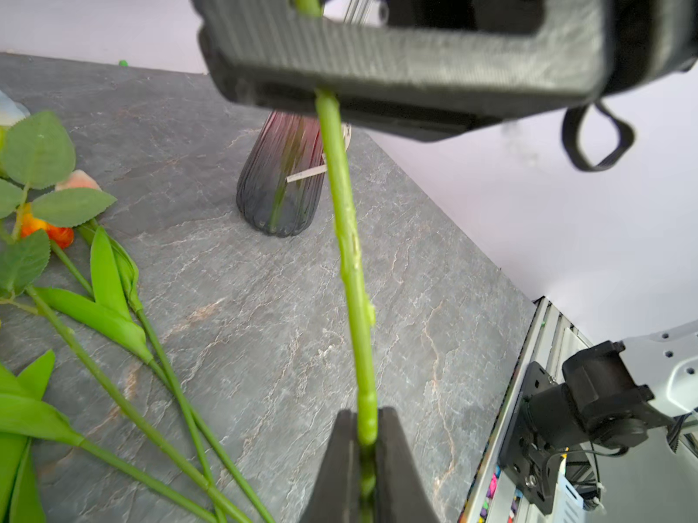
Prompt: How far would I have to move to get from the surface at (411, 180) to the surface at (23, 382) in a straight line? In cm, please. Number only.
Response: 63.7

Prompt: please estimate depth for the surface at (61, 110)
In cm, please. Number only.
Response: 35.9

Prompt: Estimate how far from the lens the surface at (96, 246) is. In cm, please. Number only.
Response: 26.1

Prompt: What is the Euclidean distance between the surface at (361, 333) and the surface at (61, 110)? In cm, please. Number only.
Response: 48.8

